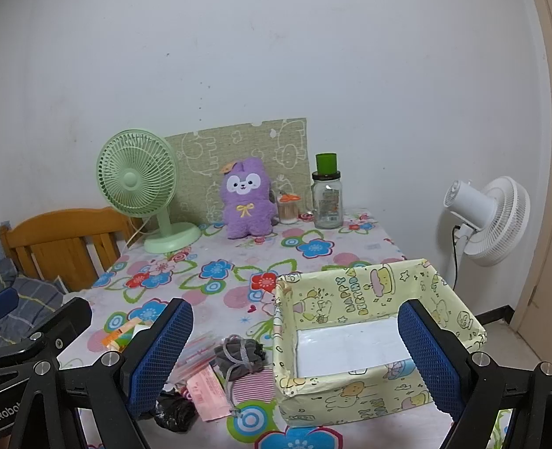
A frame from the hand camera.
Given pixel [299, 107] and pixel [160, 139], return the one farther from the camera. My answer is pixel [299, 107].
quick check: pixel [282, 147] or pixel [296, 281] closer to cam? Going with pixel [296, 281].
Please report the distance between the lens and pixel [376, 18]. In cm, please. Roughly 59.6 cm.
Which object has the greater depth, pixel [185, 100] or pixel [386, 396]? I think pixel [185, 100].
